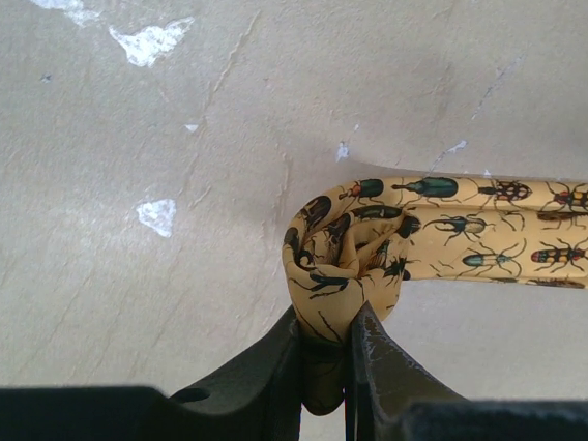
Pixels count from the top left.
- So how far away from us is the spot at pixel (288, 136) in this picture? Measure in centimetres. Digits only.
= 19.5
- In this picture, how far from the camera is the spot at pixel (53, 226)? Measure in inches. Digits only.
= 8.0
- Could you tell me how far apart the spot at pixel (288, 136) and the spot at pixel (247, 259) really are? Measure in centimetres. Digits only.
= 6.0
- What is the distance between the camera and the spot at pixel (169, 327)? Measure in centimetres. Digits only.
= 22.2
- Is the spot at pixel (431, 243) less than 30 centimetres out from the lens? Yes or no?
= yes
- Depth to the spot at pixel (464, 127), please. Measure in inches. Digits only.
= 7.7
